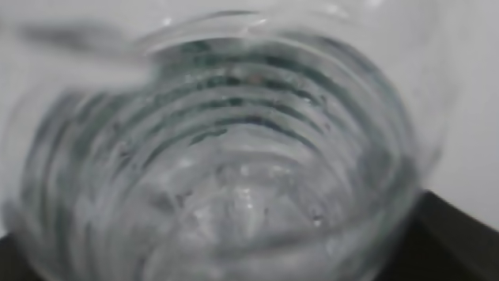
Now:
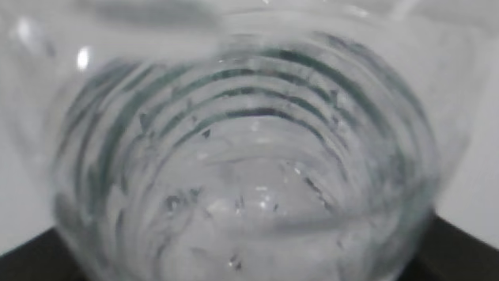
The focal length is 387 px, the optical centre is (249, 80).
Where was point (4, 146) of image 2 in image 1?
out of view
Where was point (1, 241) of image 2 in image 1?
out of view
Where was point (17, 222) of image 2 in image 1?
out of view
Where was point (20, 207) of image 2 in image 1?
out of view
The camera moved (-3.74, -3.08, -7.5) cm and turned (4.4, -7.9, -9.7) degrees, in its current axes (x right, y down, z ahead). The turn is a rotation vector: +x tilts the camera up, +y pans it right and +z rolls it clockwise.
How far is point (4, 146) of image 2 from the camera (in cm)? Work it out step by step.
Match in image 1: out of view, so can't triangulate
Depth ~ 27.7 cm
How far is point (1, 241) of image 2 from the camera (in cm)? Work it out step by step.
Match in image 1: out of view, so can't triangulate
Depth ~ 21.9 cm
